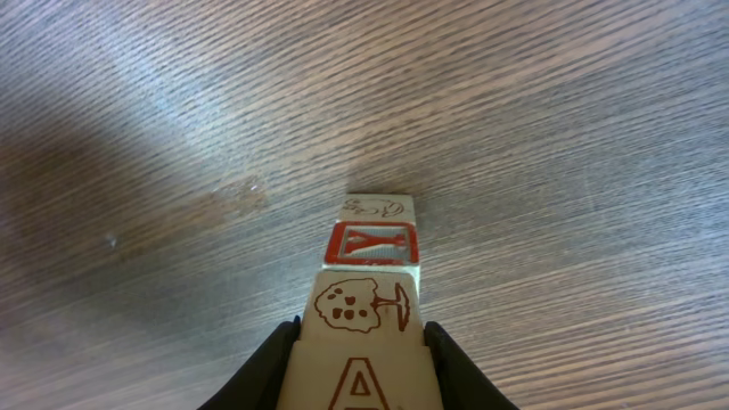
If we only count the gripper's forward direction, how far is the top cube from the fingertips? 0.067 m
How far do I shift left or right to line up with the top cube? right: 0.003 m
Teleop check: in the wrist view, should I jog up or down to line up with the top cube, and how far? up: 0.007 m
